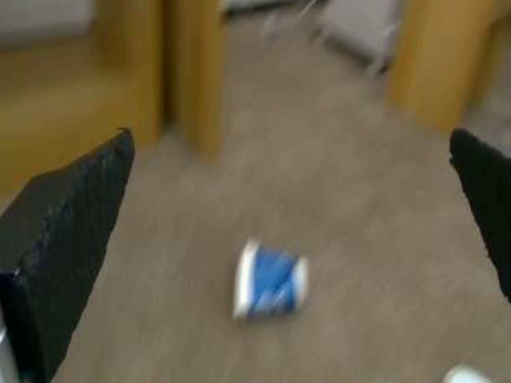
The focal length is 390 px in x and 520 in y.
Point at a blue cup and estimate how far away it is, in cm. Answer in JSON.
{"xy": [271, 278], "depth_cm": 66.4}
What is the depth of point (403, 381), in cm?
60.1
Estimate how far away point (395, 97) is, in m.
1.253
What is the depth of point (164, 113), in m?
1.029
